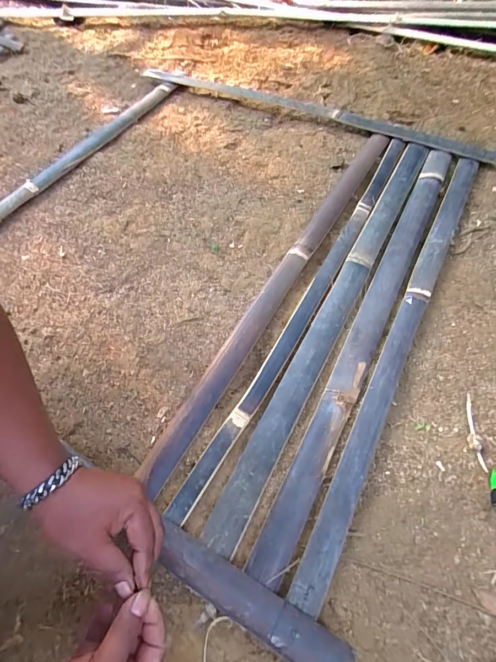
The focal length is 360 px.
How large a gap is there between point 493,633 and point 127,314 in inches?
23.70

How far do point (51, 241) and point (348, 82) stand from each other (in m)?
0.820

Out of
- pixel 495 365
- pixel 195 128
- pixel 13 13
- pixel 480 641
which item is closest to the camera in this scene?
pixel 480 641

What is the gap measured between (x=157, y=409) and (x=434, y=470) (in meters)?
0.371

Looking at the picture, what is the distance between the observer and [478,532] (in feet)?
1.369

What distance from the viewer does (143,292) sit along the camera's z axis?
0.602 metres

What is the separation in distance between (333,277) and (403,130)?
444mm

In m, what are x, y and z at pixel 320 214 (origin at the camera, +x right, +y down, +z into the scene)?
(0.134, -0.216, 0.662)

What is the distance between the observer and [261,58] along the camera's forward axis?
3.383 feet

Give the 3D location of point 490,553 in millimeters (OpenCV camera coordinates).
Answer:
(276, 253, 406)

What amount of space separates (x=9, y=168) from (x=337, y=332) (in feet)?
2.618

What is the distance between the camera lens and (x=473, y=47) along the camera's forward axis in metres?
0.970

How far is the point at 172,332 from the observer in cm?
56.4

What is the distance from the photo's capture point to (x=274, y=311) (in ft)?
1.863

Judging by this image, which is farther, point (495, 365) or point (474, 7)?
point (474, 7)

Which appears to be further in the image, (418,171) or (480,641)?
(418,171)

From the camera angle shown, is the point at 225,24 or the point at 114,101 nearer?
the point at 114,101

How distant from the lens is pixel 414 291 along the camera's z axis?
1.851 ft

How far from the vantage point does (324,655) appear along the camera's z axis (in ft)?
1.151

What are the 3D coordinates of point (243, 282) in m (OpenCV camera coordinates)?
(-0.007, -0.083, 0.606)

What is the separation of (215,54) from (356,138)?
57.8cm

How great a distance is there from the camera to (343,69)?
95.4cm

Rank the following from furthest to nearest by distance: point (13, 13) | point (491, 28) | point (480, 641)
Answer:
point (13, 13)
point (491, 28)
point (480, 641)
